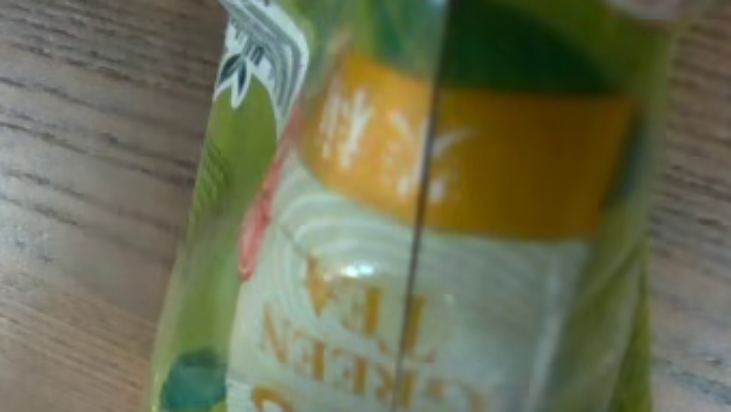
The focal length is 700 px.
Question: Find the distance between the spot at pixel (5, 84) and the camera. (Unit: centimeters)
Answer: The spot at pixel (5, 84) sits about 10.9 centimeters away.

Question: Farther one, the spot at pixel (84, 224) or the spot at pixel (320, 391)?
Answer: Looks like the spot at pixel (84, 224).

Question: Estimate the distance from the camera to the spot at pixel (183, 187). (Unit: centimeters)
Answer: Maybe 11.0 centimeters.

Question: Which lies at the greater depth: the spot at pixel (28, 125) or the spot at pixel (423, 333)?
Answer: The more distant is the spot at pixel (28, 125).

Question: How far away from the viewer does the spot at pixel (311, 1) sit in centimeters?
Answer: It's 8.3 centimeters away.

